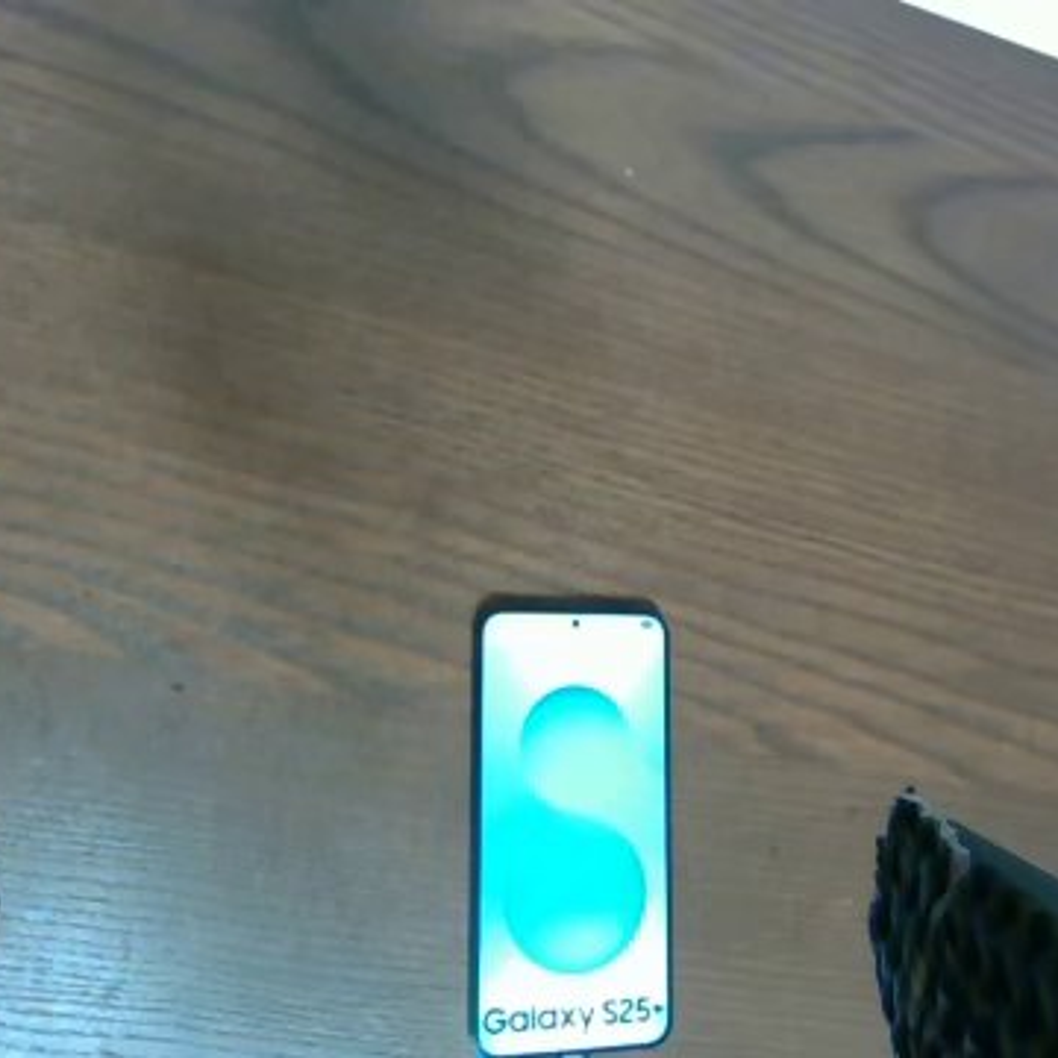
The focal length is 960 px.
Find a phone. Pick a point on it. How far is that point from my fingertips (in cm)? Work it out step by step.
Where the fingertips would meet: pixel (427, 867), depth ≈ 9.5 cm
Phone: pixel (568, 853), depth ≈ 34.5 cm
Forward = object depth − fingertip depth = 34.5 − 9.5 = 25.0 cm
Right of the fingertips ≈ 4.8 cm
Down from the fingertips ≈ 8.3 cm
Straight-line distance = √(forward² + right² + down²) = √(25.0² + 4.8² + 8.3²) = 26.8 cm
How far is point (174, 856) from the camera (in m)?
0.320
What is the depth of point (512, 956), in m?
0.337
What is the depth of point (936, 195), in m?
0.433
